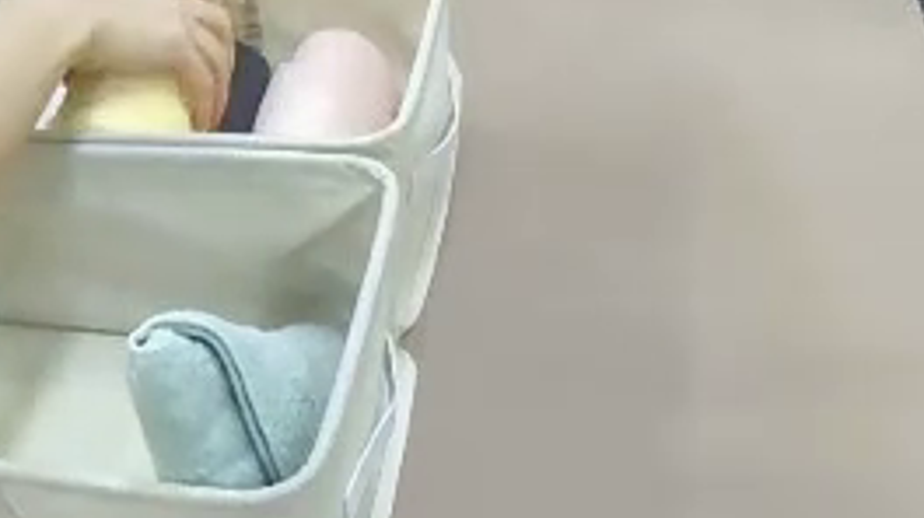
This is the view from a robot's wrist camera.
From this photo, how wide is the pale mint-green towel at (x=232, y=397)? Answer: About 0.064m.
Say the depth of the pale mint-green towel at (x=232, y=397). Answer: About 0.490m.
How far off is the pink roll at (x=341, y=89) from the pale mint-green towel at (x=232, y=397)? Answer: About 0.338m.
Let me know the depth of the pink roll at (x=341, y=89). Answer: About 0.769m.
